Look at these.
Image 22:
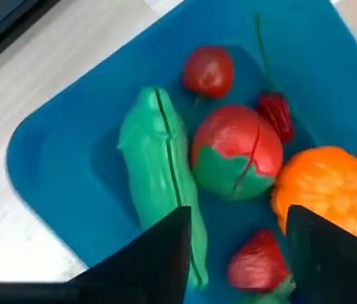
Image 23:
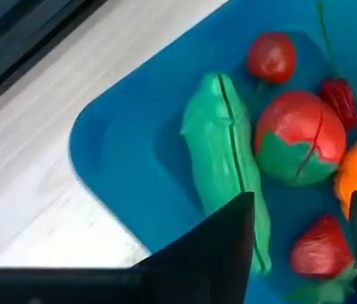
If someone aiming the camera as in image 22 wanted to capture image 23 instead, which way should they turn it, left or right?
left
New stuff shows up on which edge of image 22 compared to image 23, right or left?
right
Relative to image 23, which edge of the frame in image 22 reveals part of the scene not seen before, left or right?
right
